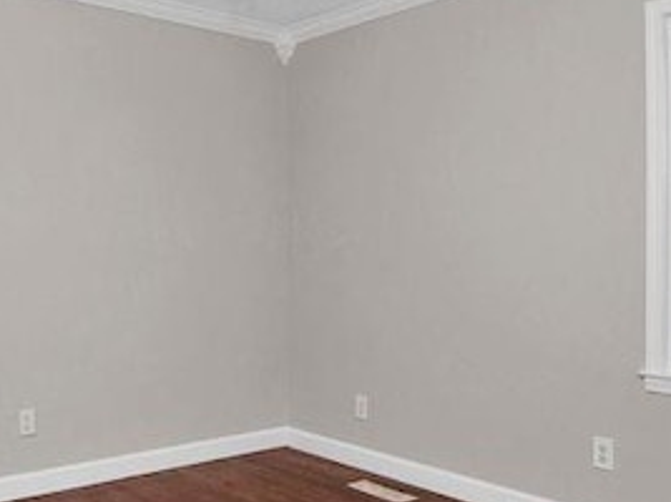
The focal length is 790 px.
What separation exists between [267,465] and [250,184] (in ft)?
5.57

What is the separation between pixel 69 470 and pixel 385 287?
199 centimetres

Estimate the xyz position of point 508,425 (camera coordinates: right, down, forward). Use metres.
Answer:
(0.81, 0.84, 3.96)

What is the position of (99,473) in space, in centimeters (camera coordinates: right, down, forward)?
(-128, 120, 410)

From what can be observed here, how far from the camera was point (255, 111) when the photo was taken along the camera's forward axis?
194 inches

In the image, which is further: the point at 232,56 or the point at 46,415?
the point at 232,56

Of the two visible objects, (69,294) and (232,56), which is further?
(232,56)

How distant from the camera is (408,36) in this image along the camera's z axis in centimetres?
440

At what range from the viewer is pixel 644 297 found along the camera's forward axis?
3531 mm

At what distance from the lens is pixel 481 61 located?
161 inches

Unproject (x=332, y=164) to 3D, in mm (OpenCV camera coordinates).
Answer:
(-39, -518, 4800)

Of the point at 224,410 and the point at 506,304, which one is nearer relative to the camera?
the point at 506,304

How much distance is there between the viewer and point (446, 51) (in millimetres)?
4225

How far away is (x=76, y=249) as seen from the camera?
408 cm

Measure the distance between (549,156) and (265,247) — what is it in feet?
6.08

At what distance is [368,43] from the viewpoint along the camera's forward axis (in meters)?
4.60

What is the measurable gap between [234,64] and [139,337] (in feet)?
5.82

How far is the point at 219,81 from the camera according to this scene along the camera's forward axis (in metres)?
4.75

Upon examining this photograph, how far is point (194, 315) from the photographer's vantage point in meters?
4.61

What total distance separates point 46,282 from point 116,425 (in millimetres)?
899

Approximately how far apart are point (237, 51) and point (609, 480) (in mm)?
3096
